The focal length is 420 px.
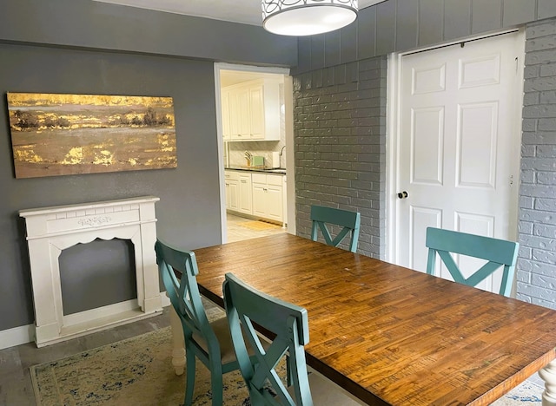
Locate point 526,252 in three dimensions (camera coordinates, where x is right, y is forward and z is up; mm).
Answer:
(1514, 2541, -299)

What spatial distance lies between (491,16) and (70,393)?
3.37 m

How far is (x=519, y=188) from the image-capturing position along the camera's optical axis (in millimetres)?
2549

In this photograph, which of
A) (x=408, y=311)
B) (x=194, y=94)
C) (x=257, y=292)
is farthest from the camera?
(x=194, y=94)

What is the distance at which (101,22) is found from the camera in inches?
118

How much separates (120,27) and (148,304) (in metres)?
2.15

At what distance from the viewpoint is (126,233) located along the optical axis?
3260mm

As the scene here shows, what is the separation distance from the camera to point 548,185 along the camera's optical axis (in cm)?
241

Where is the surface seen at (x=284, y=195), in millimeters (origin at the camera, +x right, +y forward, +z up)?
(98, 6297, 111)

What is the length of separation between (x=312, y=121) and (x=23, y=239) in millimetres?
2625

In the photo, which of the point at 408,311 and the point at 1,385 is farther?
the point at 1,385

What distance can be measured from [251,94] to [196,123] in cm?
328

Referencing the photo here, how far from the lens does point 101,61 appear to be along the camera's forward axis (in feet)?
10.4

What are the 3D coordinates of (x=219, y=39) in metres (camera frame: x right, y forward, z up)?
(-0.49, 3.52, 1.38)

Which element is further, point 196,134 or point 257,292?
point 196,134

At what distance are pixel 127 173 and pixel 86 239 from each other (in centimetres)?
62

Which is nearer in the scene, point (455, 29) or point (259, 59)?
point (455, 29)

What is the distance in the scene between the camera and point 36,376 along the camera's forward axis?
2549 millimetres

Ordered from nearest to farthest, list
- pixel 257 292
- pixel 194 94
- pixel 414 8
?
pixel 257 292 < pixel 414 8 < pixel 194 94

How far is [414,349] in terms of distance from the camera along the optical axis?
125cm

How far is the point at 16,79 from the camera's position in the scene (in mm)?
2869

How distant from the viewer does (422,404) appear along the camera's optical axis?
0.99 m

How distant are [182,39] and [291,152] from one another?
1.57m
